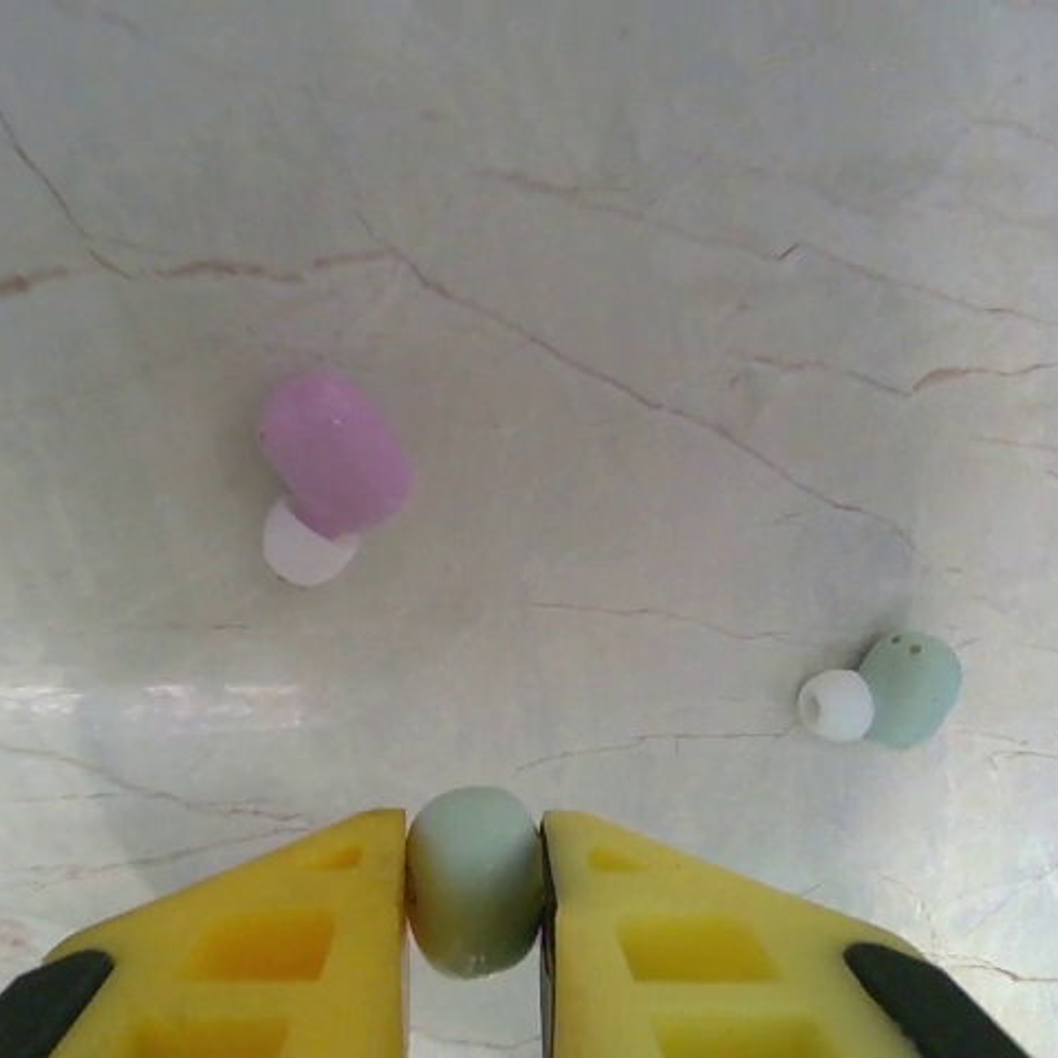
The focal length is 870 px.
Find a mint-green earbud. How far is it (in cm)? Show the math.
Location: (474, 878)
Edges: (471, 787), (482, 974)
Apparent size = √((482 − 471)² + (974 − 787)²) = 187 px
Real size ≈ 1.7 cm
Depth = focal length × real size ÷ apparent size = 870 × 1.7 ÷ 187 = 7.9 cm
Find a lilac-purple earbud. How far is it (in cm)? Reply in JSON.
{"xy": [333, 459], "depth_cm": 10.4}
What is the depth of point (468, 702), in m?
0.136
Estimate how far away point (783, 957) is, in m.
0.062
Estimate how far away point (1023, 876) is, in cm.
19.0
